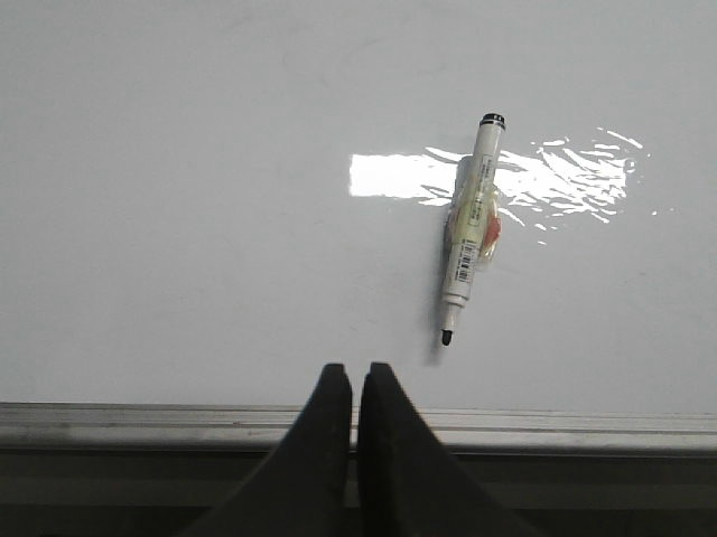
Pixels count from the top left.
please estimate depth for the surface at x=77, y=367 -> 11 in
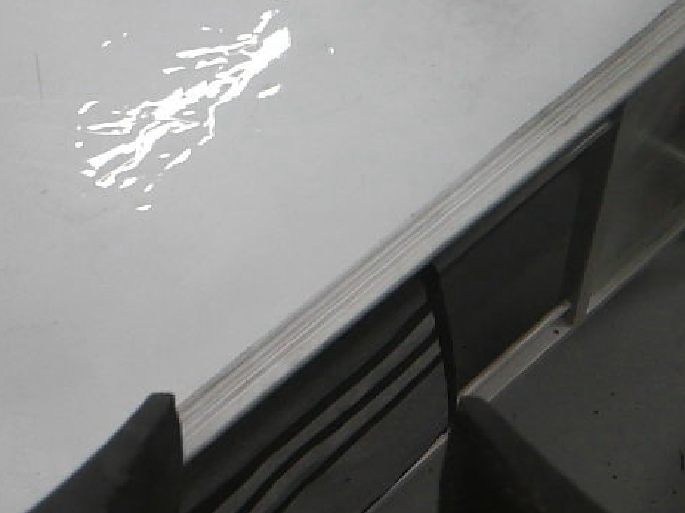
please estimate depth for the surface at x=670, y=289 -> 46 in
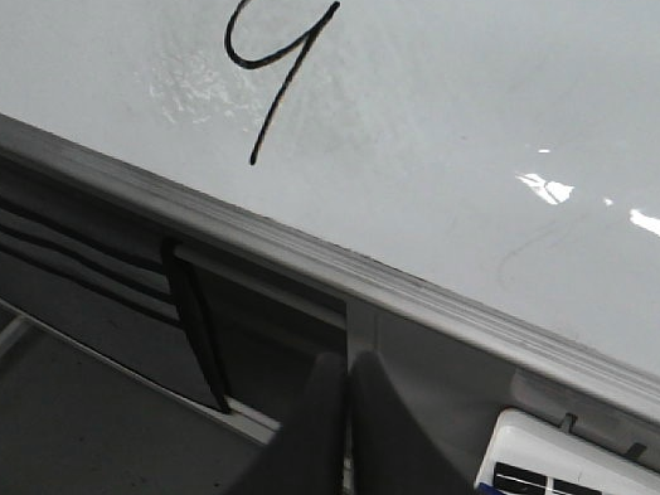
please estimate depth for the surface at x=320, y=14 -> 11 in
